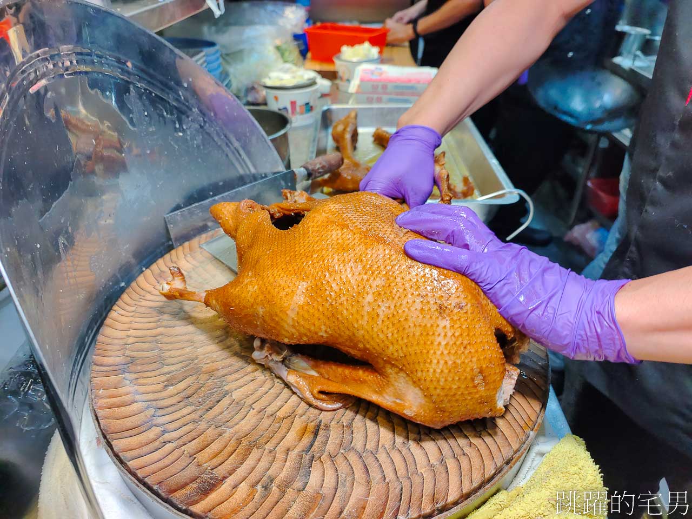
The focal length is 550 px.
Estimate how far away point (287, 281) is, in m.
0.48
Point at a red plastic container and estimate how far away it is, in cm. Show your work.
Pixel: (340, 37)
Opposite edges: (307, 43), (388, 31)
Size in the image = √((388 - 307)² + (43 - 31)²) = 82 px
Actual size ≈ 18.7 cm
Distance = focal length × actual size / size in the image = 550 × 18.7 / 82 = 125.4 cm
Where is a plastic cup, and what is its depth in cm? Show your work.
Pixel: (348, 70)
Opposite edges: (336, 81), (380, 56)
Size in the image = √((380 - 336)² + (81 - 56)²) = 51 px
Actual size ≈ 10.1 cm
Distance = focal length × actual size / size in the image = 550 × 10.1 / 51 = 108.9 cm
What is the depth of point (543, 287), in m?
0.47
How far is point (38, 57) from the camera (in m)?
0.46
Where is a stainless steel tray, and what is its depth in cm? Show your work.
Pixel: (452, 143)
Opposite edges: (323, 110), (513, 186)
Size in the image = √((513 - 323)² + (186 - 110)²) = 205 px
Actual size ≈ 33.4 cm
Distance = focal length × actual size / size in the image = 550 × 33.4 / 205 = 89.6 cm
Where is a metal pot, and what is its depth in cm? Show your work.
Pixel: (274, 130)
Opposite edges: (262, 108), (290, 161)
Size in the image = √((290 - 262)² + (161 - 108)²) = 60 px
Actual size ≈ 9.0 cm
Distance = focal length × actual size / size in the image = 550 × 9.0 / 60 = 82.5 cm
